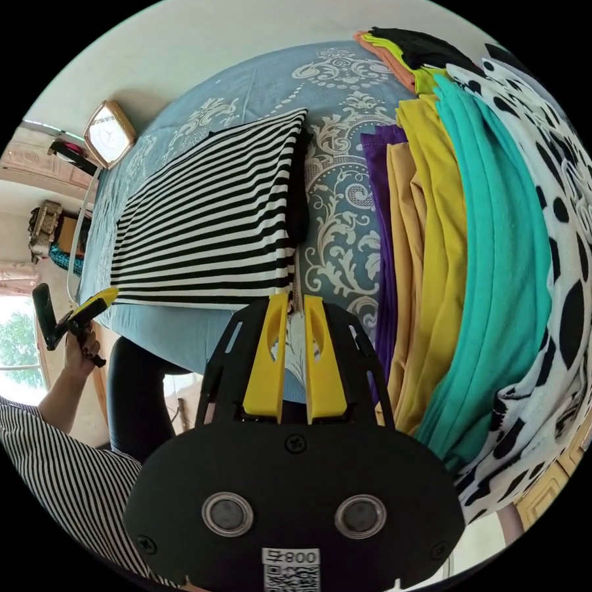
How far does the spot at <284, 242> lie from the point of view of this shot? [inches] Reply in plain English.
The estimated depth of the spot at <284, 242> from the camera is 7.4 inches.
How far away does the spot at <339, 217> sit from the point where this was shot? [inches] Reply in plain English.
The spot at <339, 217> lies at roughly 7.8 inches from the camera.
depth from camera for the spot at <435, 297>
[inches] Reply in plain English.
From where the picture was taken, the spot at <435, 297> is about 4.2 inches away.
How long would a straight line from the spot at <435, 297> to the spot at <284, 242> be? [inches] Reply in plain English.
The Euclidean distance from the spot at <435, 297> to the spot at <284, 242> measures 5.8 inches.
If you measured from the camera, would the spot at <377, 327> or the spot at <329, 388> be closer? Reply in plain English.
Depth-wise, of the spot at <377, 327> and the spot at <329, 388>, the nearer is the spot at <329, 388>.
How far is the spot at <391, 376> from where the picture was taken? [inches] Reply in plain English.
The camera sees the spot at <391, 376> at a depth of 5.6 inches.
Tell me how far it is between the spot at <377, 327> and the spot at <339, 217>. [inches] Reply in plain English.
Between the spot at <377, 327> and the spot at <339, 217>, the distance is 5.0 inches.
